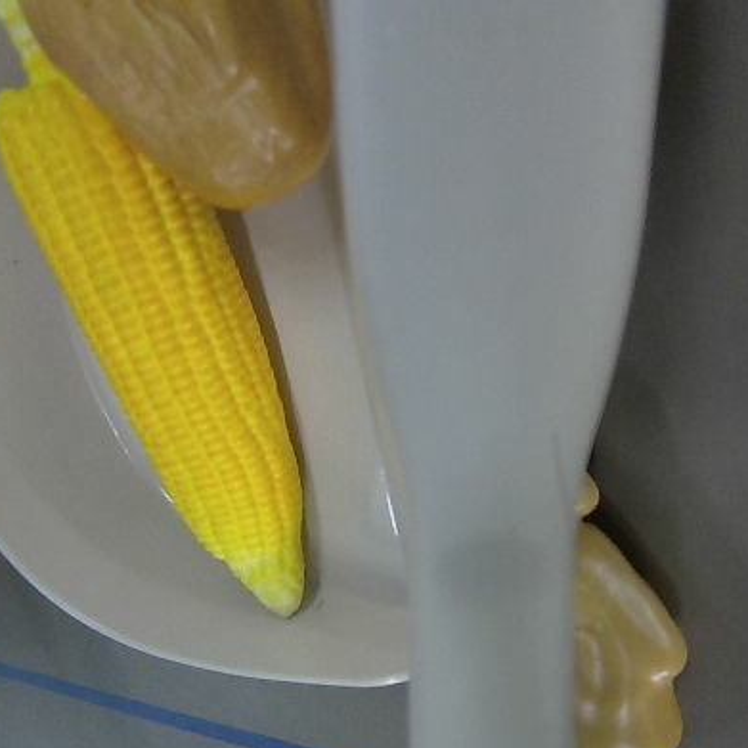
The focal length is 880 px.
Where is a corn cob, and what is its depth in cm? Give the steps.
Pixel: (134, 247)
Endpoints: (86, 334), (234, 262)
Span in the image = sqrt((234 - 86)^2 + (334 - 262)^2) = 165 px
Physical span ≈ 4.4 cm
Depth = focal length * physical span / span in the image = 880 * 4.4 / 165 = 23.5 cm
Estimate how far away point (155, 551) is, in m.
0.32
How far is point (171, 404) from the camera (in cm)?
24.7
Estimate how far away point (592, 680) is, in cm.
25.3
